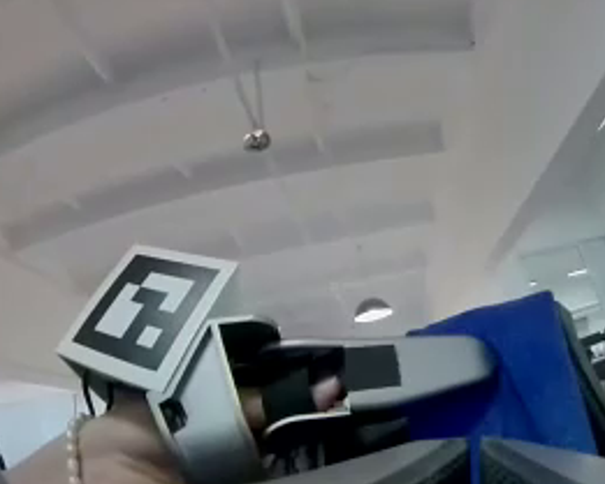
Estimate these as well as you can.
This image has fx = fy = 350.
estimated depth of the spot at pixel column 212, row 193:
4.17 m.
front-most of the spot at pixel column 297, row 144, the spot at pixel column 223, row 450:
The spot at pixel column 223, row 450.
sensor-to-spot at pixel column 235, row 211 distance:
4.48 m.
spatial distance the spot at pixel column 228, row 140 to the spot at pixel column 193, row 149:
0.37 m.
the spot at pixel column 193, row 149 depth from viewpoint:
3.73 m.
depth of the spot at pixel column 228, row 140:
3.65 m.
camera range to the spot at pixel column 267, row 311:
6.20 m.
